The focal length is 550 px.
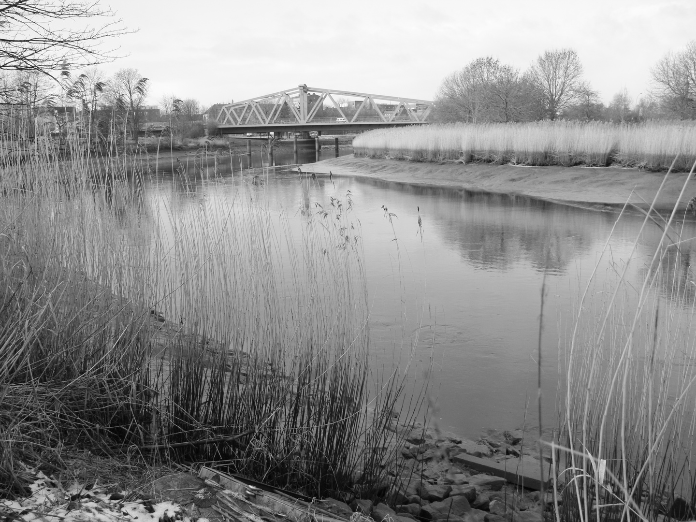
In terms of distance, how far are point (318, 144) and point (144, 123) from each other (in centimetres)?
5691

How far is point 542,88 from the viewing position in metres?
41.0

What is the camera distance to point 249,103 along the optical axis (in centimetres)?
6704

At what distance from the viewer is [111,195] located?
136 inches

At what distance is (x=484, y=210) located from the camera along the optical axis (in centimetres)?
1293

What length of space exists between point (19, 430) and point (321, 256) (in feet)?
6.29

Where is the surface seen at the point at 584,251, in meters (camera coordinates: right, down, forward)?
(3.46, -0.15, 8.08)

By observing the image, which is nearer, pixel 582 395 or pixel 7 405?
pixel 7 405

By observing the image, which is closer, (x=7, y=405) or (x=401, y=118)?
(x=7, y=405)

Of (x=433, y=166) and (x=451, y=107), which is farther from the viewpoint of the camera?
(x=451, y=107)

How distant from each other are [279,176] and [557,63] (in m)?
28.1

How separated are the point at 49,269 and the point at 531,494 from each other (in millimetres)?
2807

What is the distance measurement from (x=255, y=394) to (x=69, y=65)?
19.4ft

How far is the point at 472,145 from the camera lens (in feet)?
66.2

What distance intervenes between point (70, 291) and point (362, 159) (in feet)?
83.5

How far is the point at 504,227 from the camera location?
34.5 feet

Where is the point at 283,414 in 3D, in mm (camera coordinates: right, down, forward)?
(-341, 817, 2931)

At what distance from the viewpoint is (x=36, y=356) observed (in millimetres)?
2603

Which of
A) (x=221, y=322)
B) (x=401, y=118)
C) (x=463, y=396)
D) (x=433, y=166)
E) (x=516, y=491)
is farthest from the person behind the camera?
(x=401, y=118)

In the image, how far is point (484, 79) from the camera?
1476 inches

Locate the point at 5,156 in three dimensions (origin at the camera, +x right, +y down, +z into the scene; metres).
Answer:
(-2.24, -0.68, 3.59)

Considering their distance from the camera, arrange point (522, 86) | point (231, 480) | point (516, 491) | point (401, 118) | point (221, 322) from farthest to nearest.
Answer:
1. point (401, 118)
2. point (522, 86)
3. point (221, 322)
4. point (516, 491)
5. point (231, 480)

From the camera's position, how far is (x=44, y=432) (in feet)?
7.46
